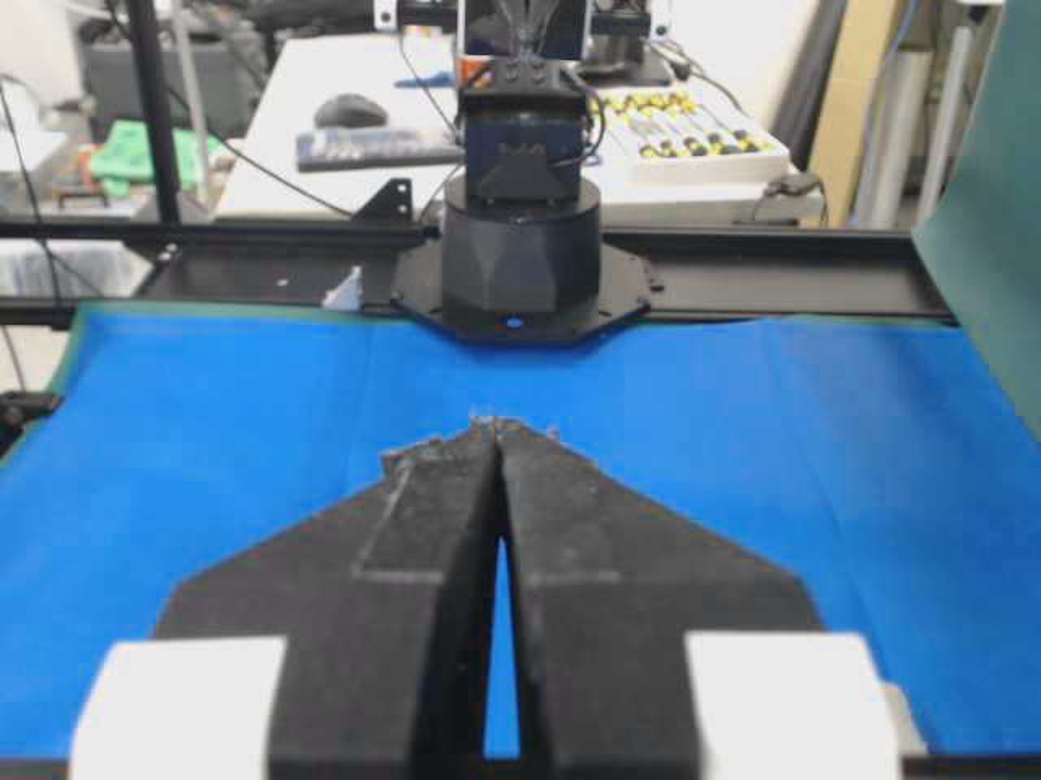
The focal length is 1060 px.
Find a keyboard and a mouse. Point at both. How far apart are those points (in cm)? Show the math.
Keyboard: at (378, 150), depth ~ 118.7 cm
Mouse: at (352, 109), depth ~ 128.4 cm
Difference across the image ~ 8.5 cm
Depth difference = 128.4 - 118.7 = 9.7 cm
Total distance = sqrt(difference across the image**2 + depth difference**2) = sqrt(8.5**2 + 9.7**2) = 12.9 cm
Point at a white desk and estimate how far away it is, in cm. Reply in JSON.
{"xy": [311, 181], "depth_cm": 113.0}
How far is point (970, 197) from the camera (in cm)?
85.0
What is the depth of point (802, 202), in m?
1.195
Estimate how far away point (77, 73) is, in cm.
324.6
